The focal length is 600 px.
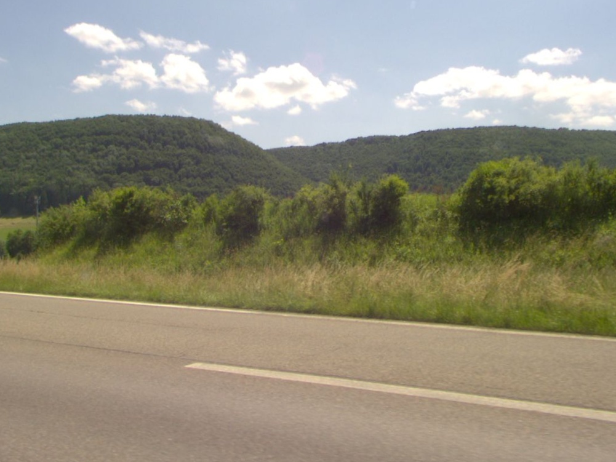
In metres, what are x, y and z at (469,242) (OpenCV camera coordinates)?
(6.98, 0.49, 26.83)

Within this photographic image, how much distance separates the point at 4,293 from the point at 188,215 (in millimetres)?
19100

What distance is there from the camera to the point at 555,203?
2745 centimetres

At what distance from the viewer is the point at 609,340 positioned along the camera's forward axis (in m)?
10.1

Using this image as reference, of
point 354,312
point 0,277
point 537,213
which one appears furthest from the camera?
point 537,213

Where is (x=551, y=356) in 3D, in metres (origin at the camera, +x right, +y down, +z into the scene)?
(3.29, 1.65, 8.43)

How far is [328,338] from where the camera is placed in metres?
9.85

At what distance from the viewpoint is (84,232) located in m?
40.7

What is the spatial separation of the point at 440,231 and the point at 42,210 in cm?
3026

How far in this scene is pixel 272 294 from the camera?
14678 mm

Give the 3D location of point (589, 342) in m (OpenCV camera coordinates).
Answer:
(4.38, 1.69, 9.71)

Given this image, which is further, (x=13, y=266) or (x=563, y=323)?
(x=13, y=266)

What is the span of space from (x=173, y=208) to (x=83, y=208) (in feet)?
22.3

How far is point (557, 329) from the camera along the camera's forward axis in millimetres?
11057

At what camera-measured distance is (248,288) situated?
16280 mm

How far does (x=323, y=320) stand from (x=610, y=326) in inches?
204

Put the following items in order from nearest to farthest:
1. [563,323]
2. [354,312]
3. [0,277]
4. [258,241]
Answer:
1. [563,323]
2. [354,312]
3. [0,277]
4. [258,241]

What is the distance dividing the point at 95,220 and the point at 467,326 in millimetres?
32636

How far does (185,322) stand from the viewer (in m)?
12.0

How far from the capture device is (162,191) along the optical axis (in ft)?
128

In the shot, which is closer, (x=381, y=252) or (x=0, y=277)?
(x=0, y=277)

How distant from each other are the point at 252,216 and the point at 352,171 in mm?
6255

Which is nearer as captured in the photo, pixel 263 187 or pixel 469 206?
pixel 469 206
